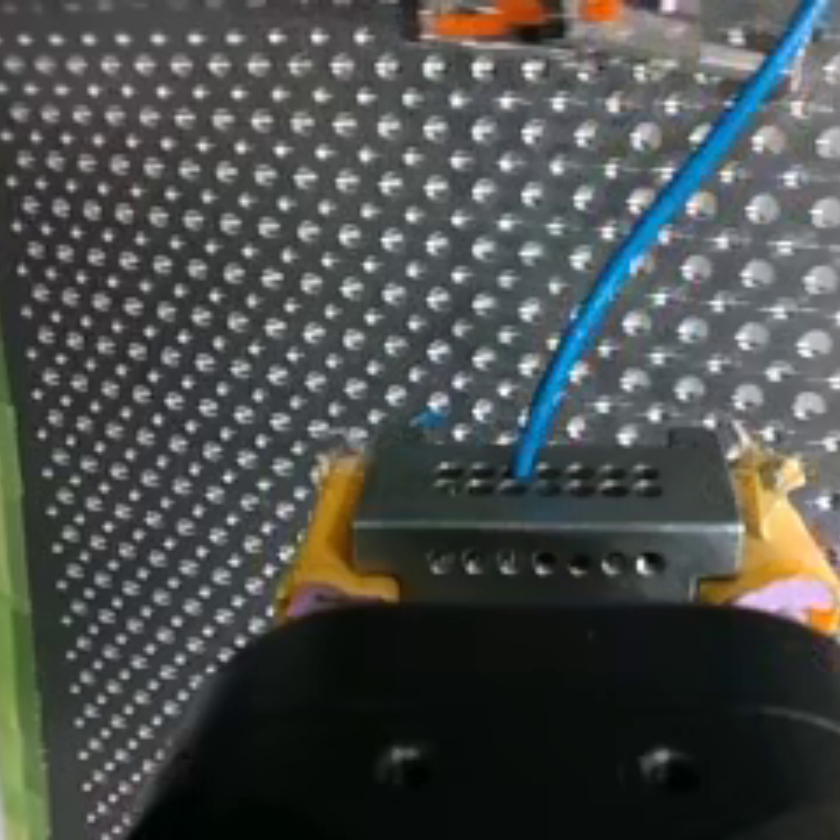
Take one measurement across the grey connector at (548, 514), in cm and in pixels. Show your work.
True span ≈ 4.2 cm
Endpoints: (355, 514), (736, 514)
Apparent span = 736 − 355 = 381 px
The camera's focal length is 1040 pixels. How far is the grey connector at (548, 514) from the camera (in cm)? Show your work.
Distance from the camera = focal length × true span ÷ apparent span = 1040 × 4.2 ÷ 381 = 11.5 cm
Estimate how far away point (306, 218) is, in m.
0.411
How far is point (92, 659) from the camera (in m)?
0.550
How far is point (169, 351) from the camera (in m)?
0.466
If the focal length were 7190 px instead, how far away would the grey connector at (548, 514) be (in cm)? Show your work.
Distance from the camera = focal length × true span ÷ apparent span = 7190 × 4.2 ÷ 381 = 79.3 cm
